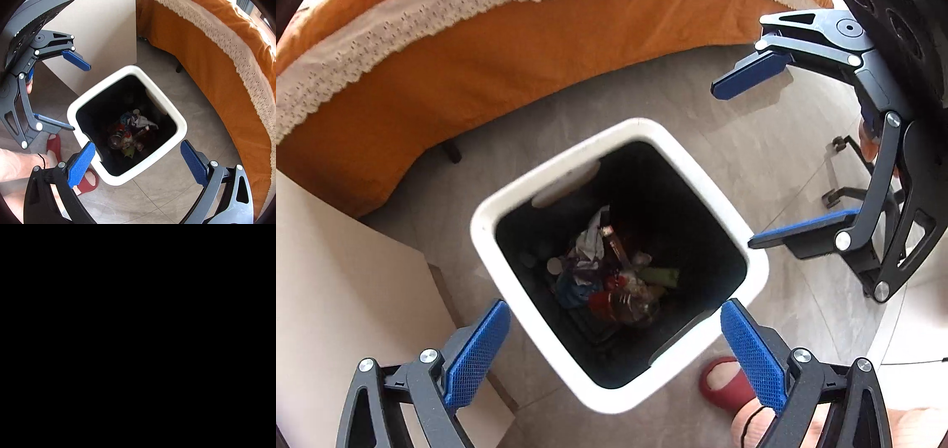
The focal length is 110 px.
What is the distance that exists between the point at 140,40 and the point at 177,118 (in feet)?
2.433

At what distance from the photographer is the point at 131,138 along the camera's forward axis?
0.414 m

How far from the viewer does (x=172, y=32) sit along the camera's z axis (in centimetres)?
34.3

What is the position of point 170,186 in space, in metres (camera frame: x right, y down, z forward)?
(0.167, 0.374, 0.424)

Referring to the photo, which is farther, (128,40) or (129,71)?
(128,40)

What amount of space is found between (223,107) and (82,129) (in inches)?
20.32

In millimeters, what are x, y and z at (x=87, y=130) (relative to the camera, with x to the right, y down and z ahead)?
(-130, 46, 251)

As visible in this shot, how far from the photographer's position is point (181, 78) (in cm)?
58.7

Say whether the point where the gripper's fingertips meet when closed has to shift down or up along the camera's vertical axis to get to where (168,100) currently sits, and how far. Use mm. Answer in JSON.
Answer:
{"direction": "up", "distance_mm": 63}

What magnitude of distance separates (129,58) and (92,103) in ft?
1.059

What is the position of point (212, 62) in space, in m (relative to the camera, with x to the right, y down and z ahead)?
(0.268, -0.183, 0.275)

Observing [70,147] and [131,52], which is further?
[70,147]

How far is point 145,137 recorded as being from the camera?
42.9 centimetres

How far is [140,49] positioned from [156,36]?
234 mm

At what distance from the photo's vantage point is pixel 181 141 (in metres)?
0.484

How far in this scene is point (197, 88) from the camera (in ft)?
1.870

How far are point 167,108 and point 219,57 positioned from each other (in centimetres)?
26.8

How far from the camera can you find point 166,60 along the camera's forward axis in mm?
624

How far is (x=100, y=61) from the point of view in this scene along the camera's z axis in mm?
360

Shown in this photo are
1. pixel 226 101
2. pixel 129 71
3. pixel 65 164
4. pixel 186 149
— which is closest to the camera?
pixel 65 164

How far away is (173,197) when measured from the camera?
1.325 feet

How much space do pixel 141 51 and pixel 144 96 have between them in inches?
20.21

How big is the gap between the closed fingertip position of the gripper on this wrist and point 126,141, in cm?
29.8

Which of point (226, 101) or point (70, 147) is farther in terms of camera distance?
point (70, 147)

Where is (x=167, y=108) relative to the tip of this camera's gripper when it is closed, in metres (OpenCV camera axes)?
(0.063, -0.048, 0.092)

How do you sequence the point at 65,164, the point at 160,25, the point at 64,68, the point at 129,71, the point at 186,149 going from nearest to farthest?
the point at 65,164 < the point at 186,149 < the point at 129,71 < the point at 64,68 < the point at 160,25

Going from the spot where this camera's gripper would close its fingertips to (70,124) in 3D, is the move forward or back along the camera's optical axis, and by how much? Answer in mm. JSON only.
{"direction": "forward", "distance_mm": 79}
